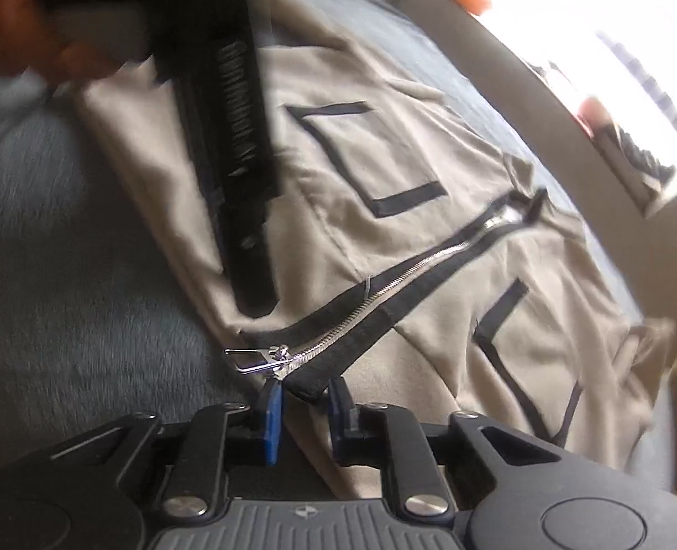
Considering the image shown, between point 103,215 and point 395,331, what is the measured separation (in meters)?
0.154

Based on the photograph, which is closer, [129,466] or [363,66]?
[129,466]

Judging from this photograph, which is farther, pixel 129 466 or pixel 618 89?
pixel 618 89

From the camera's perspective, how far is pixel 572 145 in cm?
130.6

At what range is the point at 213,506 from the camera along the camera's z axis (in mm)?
53

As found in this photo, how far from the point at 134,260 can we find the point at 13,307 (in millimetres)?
57

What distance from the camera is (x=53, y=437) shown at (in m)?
0.104

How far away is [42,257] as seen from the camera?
134mm

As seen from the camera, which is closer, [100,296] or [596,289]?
[100,296]

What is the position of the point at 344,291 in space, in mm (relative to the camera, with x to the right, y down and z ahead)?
(3, 8, 213)

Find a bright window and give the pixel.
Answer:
[614, 21]

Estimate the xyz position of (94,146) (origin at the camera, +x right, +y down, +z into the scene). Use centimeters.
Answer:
(-12.3, -6.7, 17.6)

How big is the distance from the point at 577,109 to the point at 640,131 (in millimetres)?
426

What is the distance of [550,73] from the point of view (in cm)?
178.4

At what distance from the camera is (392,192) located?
0.301m

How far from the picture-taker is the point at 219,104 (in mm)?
101

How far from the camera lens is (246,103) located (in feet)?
0.344

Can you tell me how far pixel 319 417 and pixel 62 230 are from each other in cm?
13.3
